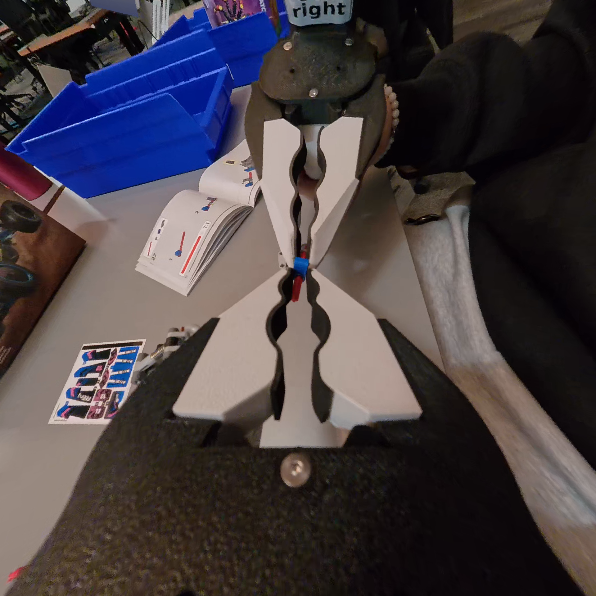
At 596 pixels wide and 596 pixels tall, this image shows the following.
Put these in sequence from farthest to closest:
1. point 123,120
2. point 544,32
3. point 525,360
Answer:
point 123,120, point 544,32, point 525,360

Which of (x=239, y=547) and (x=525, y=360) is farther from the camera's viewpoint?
(x=525, y=360)

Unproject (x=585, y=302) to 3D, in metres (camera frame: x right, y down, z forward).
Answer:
(0.181, 0.003, 0.158)

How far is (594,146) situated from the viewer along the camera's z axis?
0.151 meters

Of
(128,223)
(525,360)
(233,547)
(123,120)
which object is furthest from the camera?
(128,223)

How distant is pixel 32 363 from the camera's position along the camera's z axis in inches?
11.26

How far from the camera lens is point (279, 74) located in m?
0.164

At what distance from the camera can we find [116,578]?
0.124 ft

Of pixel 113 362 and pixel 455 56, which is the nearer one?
pixel 455 56

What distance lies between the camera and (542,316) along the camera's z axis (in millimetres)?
188

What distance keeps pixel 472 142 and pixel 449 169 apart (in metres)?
0.026

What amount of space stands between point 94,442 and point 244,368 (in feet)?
0.792

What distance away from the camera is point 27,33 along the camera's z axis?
2.307 metres

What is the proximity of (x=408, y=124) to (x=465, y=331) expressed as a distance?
0.188 meters

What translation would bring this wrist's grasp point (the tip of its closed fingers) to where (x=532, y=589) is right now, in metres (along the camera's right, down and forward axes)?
(0.035, 0.058, -0.115)

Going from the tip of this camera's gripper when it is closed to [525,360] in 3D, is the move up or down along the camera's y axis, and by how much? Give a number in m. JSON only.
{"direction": "down", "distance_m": 0.062}

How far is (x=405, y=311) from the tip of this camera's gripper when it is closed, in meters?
0.105

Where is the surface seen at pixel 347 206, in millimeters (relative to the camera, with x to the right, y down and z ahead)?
(31, -57, 155)

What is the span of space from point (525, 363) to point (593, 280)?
0.072 meters

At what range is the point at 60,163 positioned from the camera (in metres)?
0.380

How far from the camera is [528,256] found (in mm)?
191

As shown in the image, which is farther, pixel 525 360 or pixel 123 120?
pixel 123 120

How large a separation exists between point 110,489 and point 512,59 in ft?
1.112

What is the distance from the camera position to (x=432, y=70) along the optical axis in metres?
0.212

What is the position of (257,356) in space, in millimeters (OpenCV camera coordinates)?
(-13, 19, 80)

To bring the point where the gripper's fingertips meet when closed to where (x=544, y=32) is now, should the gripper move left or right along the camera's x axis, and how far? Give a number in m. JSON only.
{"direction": "right", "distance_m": 0.211}

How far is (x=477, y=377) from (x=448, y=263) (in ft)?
0.388
